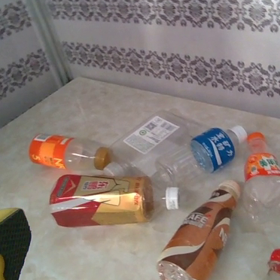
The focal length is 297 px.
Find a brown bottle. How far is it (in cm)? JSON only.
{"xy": [198, 239], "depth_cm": 33.8}
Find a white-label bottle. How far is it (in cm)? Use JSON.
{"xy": [153, 138], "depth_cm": 50.9}
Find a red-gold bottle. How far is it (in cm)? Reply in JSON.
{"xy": [100, 199], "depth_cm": 40.5}
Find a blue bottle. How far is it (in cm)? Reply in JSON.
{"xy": [217, 149], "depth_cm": 46.0}
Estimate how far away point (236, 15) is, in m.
0.529
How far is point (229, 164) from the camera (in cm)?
50.1
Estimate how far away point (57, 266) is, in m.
0.397
